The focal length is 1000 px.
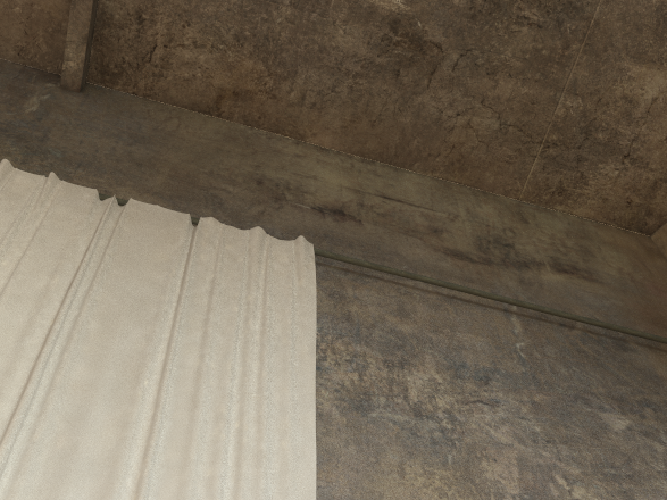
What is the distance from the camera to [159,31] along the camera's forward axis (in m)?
10.3

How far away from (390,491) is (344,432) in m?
0.57

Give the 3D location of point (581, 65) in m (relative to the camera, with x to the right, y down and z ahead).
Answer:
(2.51, -1.84, 10.51)

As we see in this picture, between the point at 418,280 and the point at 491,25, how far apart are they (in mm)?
3304

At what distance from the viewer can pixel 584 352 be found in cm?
815

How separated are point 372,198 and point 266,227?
1.66 metres

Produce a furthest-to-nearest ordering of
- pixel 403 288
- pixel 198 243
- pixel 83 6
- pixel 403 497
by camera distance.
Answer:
pixel 83 6 → pixel 403 288 → pixel 198 243 → pixel 403 497

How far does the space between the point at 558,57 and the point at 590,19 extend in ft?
1.48

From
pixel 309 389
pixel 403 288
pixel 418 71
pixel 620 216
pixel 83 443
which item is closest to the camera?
pixel 83 443

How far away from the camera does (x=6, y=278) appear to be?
20.9ft

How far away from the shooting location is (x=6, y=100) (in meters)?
9.44

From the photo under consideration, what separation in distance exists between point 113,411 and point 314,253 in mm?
2902

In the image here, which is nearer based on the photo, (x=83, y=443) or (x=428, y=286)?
(x=83, y=443)

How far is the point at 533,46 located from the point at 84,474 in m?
7.15

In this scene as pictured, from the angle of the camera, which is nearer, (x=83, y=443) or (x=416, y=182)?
(x=83, y=443)

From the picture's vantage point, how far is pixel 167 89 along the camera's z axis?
10.5 metres

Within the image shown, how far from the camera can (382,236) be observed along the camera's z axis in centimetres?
911

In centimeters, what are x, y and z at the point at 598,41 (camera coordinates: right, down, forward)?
(265, -205, 1042)

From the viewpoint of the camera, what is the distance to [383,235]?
914cm

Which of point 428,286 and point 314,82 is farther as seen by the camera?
point 314,82

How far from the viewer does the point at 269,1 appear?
10.2 m

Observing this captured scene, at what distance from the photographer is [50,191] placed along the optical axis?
7.60 meters

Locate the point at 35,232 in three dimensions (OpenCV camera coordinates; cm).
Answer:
(-206, -11, 702)
